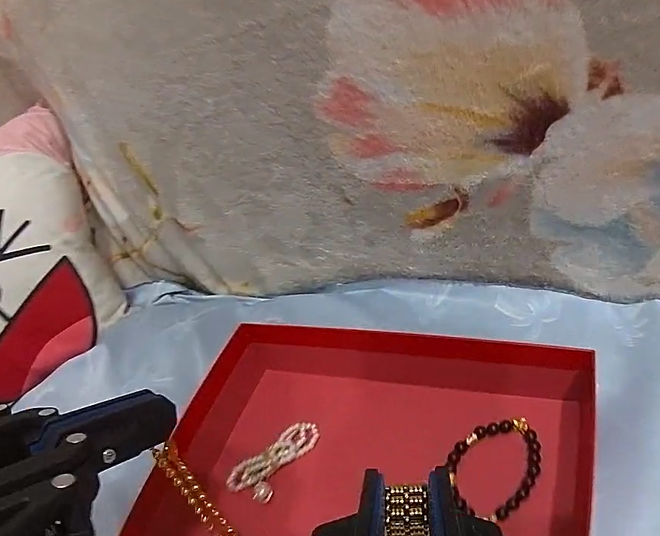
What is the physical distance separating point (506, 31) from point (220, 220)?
0.999 feet

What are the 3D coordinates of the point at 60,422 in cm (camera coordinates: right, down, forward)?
(-9.7, 4.7, 13.8)

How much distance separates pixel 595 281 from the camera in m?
0.301

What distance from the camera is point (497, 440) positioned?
0.252m

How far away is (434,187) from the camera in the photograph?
31.7 centimetres

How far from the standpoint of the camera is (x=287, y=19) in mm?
272

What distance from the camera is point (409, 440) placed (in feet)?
0.893

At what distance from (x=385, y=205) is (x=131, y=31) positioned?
258mm

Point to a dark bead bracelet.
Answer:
[500, 467]

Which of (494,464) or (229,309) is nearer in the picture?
(494,464)

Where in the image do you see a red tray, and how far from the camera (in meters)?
(398, 346), 0.289 meters

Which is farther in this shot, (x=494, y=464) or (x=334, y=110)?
(x=334, y=110)

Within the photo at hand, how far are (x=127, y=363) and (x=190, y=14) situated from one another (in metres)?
0.306

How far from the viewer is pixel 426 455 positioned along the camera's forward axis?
0.260 m

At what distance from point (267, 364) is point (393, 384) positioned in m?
0.103

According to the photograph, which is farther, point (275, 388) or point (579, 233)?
point (275, 388)

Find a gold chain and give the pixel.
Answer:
(195, 500)

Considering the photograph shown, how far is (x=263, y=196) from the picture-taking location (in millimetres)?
398

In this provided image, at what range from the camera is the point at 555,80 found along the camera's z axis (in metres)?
0.224

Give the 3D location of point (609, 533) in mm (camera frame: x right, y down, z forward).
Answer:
(147, 137, 184)
